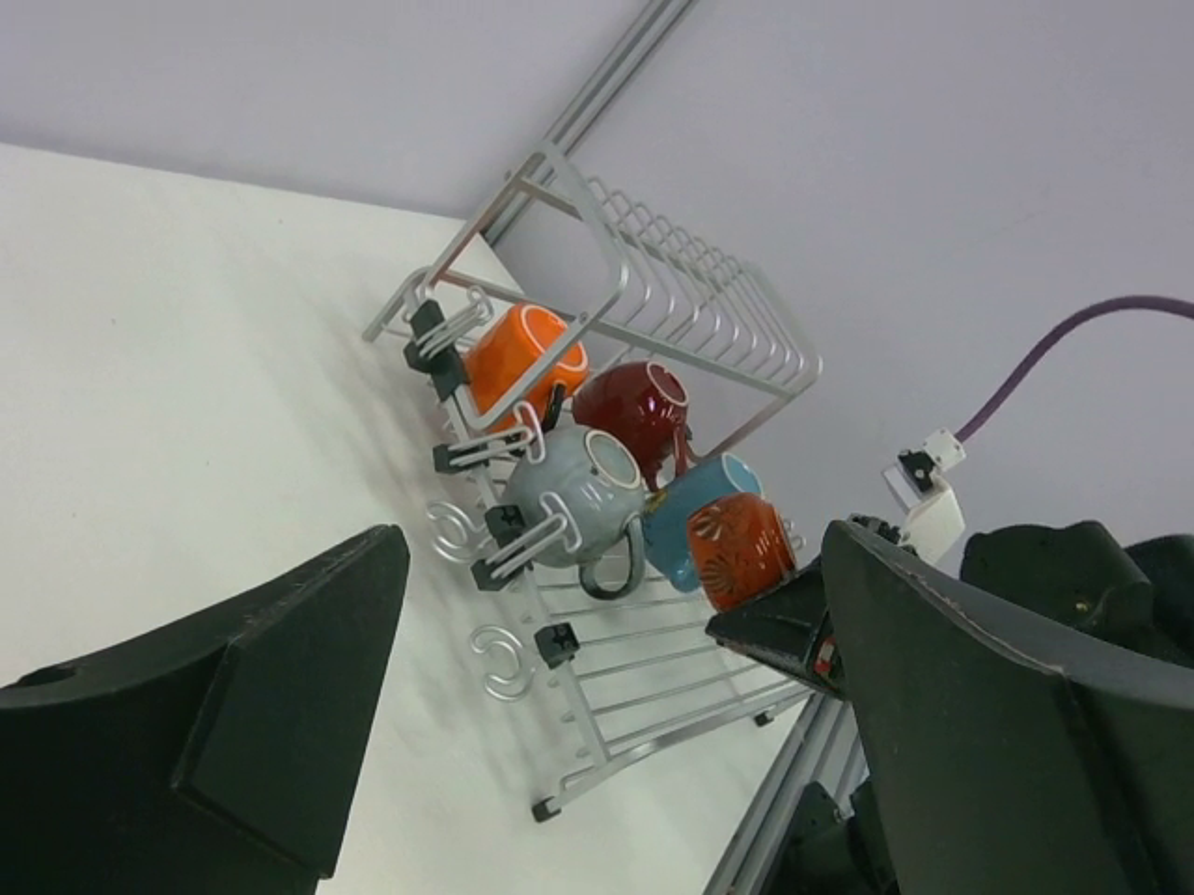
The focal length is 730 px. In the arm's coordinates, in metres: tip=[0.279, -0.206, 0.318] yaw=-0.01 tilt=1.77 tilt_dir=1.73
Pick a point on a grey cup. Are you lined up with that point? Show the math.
Grey cup: pixel (575, 500)
Going straight down, the gripper lands: below the image
Gap right in the image ≈ 0.113 m
Gap up in the image ≈ 0.277 m
Image right, in the arm's axes = (cos(yaw), sin(yaw)) = (cos(-0.01), sin(-0.01)) = (1.000, -0.010)
Image up, in the arm's axes = (-sin(yaw), cos(yaw)) = (0.010, 1.000)
Move = gap right × image right + gap up × image up = 0.113 × (1.000, -0.010) + 0.277 × (0.010, 1.000) = (0.116, 0.276) m
Target = tip + move = (0.279, -0.206) + (0.116, 0.276) = (0.395, 0.070) m
Length of the move = √(0.116² + 0.276²) = 0.299 m
Lined up (within 0.02 m)? 0.299 ≥ 0.02, so no
